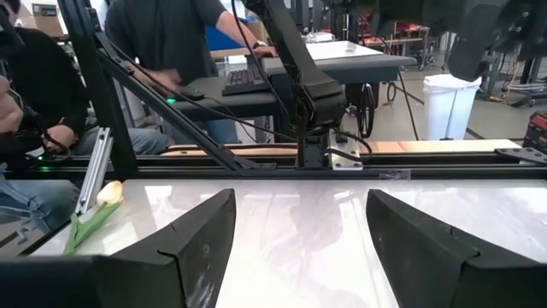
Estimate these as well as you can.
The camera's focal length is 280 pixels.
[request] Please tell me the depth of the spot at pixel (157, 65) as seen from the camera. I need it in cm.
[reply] Its depth is about 117.2 cm.
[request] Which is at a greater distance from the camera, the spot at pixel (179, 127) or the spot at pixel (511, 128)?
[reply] Probably the spot at pixel (511, 128).
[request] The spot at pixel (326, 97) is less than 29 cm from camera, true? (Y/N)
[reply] N
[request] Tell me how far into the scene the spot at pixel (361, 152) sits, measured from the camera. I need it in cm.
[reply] It's about 52.2 cm away.
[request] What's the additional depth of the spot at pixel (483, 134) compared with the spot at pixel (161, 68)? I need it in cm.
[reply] About 147.3 cm.
